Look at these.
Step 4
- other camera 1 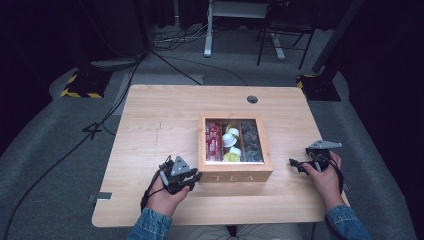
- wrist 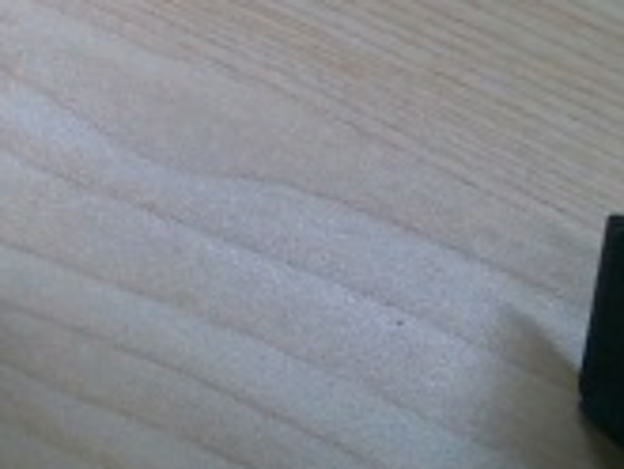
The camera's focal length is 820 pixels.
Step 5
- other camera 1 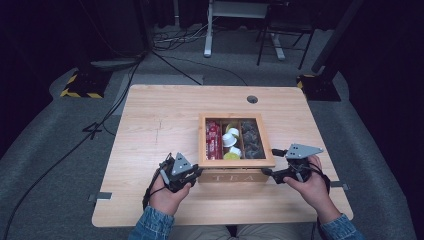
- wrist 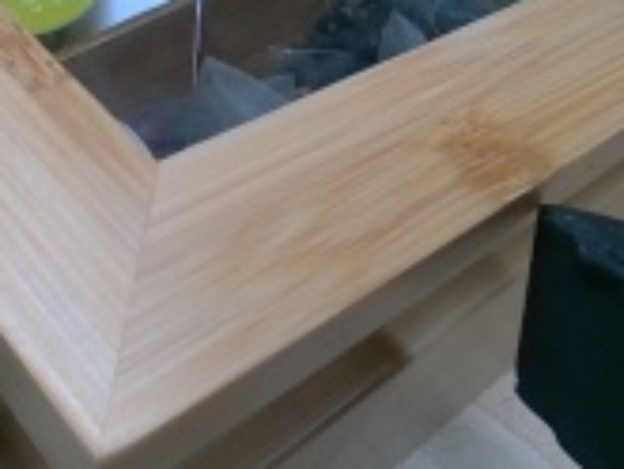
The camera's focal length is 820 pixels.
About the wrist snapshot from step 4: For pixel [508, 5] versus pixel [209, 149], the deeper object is pixel [508, 5].
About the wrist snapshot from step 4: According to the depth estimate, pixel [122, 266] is 0.105 m from the camera.
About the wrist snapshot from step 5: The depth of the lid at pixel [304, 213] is 0.083 m.
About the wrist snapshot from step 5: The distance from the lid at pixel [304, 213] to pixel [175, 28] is 0.087 m.
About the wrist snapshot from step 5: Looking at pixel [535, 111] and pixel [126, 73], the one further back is pixel [126, 73].
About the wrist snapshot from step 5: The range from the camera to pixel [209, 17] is 0.162 m.
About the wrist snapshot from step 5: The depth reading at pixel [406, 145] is 0.092 m.
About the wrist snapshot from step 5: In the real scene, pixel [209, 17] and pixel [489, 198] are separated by 0.091 m, point to point.
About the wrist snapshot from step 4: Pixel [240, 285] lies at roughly 0.107 m from the camera.
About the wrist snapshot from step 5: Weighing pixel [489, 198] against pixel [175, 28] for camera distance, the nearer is pixel [489, 198].
